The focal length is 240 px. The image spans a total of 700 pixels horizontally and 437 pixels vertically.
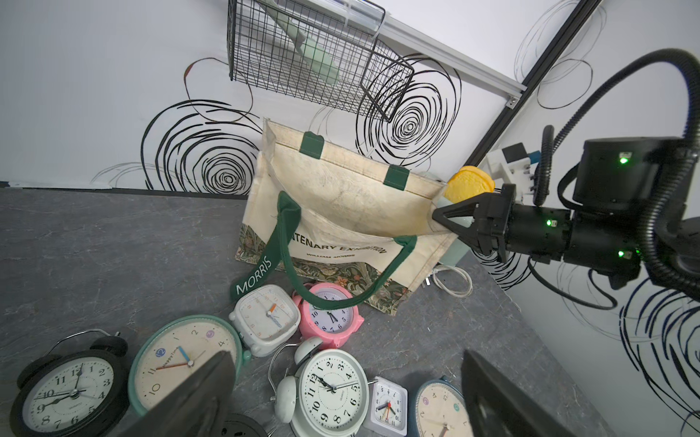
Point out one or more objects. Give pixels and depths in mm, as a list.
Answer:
- white twin-bell alarm clock [332,392]: 345 mm
- grey tabletop [113,246]: 419 mm
- cream boxy canvas bag [341,197]: 414 mm

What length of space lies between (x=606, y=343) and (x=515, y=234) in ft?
1.84

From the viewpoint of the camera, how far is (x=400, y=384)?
42.9 cm

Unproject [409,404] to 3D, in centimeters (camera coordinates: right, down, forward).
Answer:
(9.9, 27.4, 38.9)

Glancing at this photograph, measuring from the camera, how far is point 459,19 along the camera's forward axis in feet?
1.76

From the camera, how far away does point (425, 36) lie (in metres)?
0.52

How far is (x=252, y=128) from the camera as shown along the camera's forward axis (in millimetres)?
559

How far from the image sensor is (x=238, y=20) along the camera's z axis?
397 millimetres

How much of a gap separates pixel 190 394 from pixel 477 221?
324mm

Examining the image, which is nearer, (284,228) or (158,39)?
(284,228)

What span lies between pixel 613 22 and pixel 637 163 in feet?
2.16

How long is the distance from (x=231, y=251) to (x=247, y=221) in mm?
104

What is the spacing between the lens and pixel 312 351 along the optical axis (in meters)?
0.37

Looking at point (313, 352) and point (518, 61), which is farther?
point (518, 61)

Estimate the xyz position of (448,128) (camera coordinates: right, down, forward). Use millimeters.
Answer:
(307, -264, 746)

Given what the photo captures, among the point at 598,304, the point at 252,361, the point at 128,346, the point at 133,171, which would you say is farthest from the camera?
the point at 598,304

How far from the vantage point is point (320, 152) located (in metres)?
0.38

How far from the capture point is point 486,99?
0.72 meters
